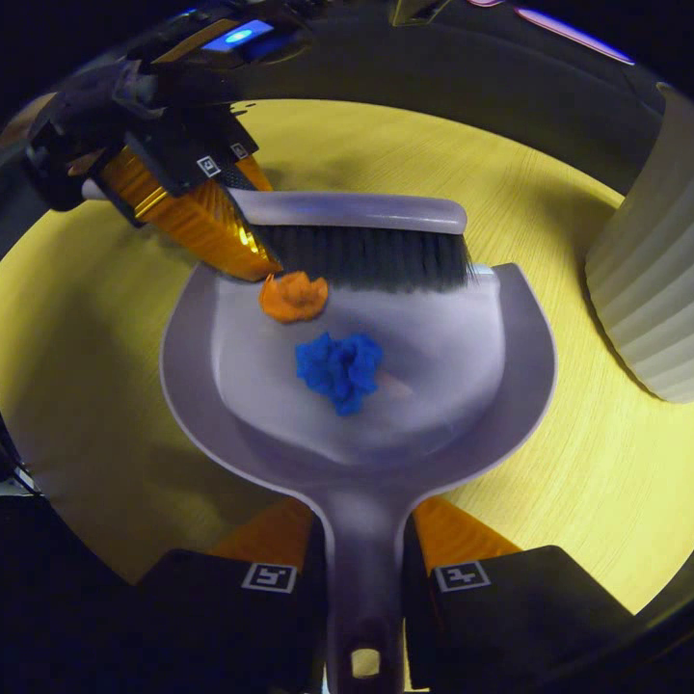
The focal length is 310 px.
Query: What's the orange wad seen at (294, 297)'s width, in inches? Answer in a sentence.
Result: The estimated width of the orange wad seen at (294, 297) is 1.6 inches.
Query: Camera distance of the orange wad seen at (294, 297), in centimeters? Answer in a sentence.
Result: The orange wad seen at (294, 297) has a depth from the camera of 16.3 centimeters.
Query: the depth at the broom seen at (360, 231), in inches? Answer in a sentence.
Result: The broom seen at (360, 231) lies at roughly 6.1 inches from the camera.
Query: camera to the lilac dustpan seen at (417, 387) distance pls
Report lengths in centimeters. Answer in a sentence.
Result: In camera coordinates, the lilac dustpan seen at (417, 387) has a depth of 15.9 centimeters.
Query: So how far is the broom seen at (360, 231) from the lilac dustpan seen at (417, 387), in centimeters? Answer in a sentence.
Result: The vector from the broom seen at (360, 231) to the lilac dustpan seen at (417, 387) has a length of 10.0 centimeters.
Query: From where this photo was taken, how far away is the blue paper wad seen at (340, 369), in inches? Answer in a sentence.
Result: Along the camera's viewing axis, the blue paper wad seen at (340, 369) is 6.2 inches out.
